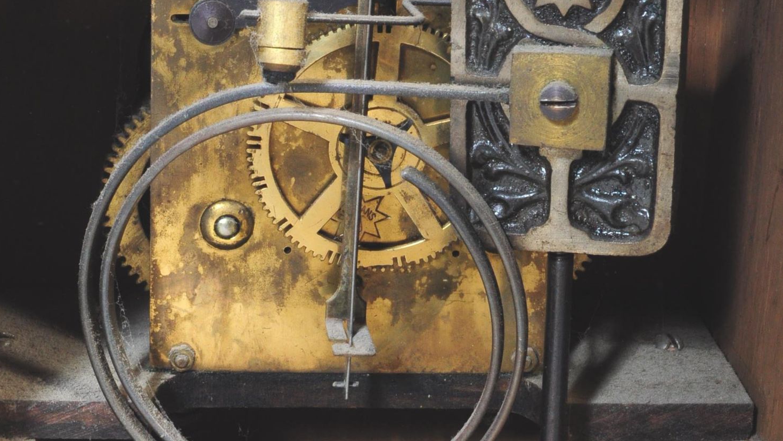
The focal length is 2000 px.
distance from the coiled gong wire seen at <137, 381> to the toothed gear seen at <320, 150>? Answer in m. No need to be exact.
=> Roughly 0.08 m.
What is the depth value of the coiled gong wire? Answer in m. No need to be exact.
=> Roughly 0.51 m.
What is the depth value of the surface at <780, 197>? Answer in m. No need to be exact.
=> Roughly 0.51 m.
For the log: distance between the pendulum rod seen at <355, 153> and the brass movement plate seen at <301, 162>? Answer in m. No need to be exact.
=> Roughly 0.02 m.
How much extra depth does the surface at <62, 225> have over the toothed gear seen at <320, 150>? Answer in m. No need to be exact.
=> Roughly 0.10 m.
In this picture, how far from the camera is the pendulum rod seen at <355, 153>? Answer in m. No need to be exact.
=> Roughly 0.49 m.
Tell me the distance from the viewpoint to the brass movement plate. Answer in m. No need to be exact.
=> Roughly 0.50 m.
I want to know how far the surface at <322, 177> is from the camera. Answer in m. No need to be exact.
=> Roughly 0.50 m.
